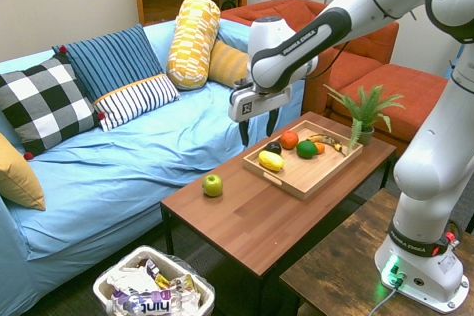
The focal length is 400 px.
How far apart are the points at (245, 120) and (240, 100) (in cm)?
7.6
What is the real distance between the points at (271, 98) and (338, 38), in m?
0.333
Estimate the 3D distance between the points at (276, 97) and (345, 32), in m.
0.352
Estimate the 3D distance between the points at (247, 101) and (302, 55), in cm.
25.3
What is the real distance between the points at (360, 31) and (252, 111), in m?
0.370
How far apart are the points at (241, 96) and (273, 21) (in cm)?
19.6
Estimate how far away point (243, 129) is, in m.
1.094
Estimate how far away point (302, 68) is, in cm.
91.3
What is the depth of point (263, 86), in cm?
89.3
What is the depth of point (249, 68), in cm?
101.0
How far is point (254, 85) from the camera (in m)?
1.020
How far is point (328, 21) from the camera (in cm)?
76.5
